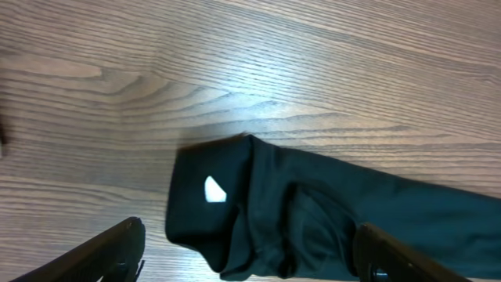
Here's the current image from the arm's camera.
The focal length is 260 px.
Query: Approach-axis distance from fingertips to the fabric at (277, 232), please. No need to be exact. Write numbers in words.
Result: Sixteen centimetres.
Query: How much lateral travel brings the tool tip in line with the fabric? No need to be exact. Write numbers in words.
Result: Right three centimetres.
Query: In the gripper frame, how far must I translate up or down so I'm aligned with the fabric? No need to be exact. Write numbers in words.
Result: Down seventeen centimetres.
